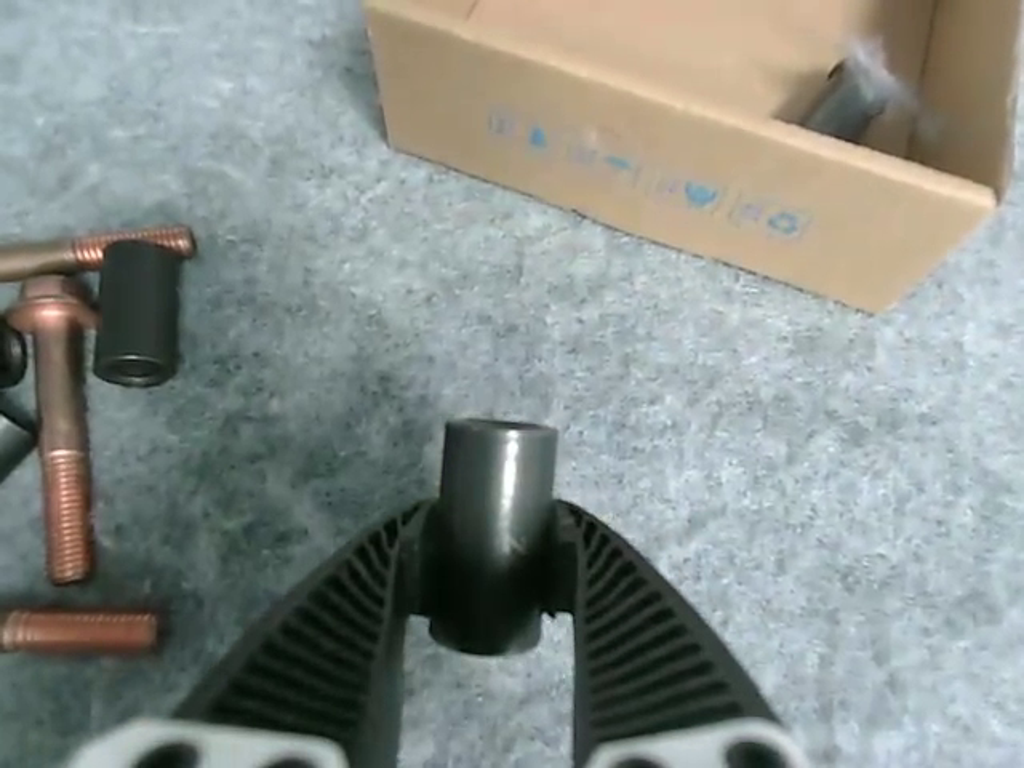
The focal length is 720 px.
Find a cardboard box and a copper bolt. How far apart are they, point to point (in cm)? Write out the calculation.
Cardboard box: at (631, 112), depth ≈ 16.8 cm
Copper bolt: at (52, 311), depth ≈ 17.4 cm
Offset in the image plane ≈ 14.6 cm
Depth offset = 17.4 − 16.8 = 0.6 cm
Distance = √(offset in the image plane² + depth offset²) = √(14.6² + 0.6²) = 14.6 cm
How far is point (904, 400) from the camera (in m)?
0.192
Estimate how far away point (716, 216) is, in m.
0.189
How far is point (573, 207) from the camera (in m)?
0.206
